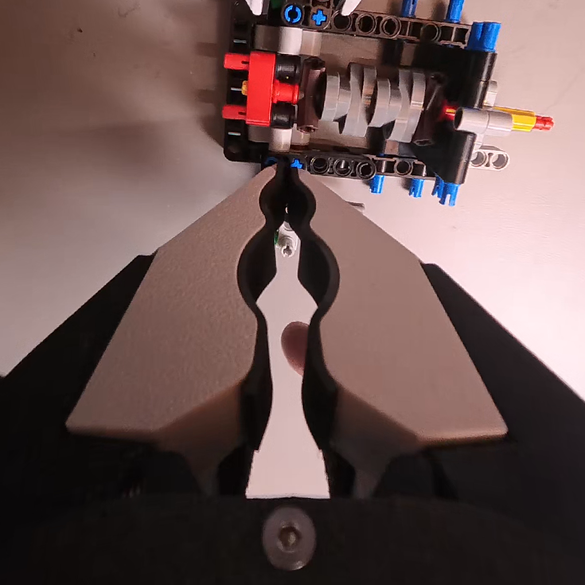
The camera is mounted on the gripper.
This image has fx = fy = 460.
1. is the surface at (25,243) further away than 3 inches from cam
yes
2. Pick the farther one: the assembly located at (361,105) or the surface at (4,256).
the surface at (4,256)
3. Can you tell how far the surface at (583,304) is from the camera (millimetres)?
211 millimetres
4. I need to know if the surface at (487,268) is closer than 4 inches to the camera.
no
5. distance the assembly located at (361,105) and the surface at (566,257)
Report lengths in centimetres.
12.1 centimetres
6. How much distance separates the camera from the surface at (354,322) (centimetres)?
8.3 centimetres
